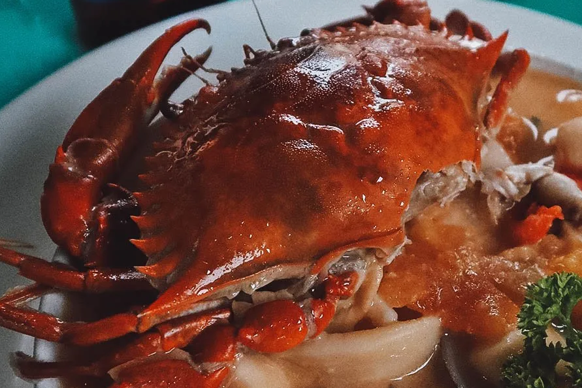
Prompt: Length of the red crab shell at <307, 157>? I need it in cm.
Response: 10.6 cm

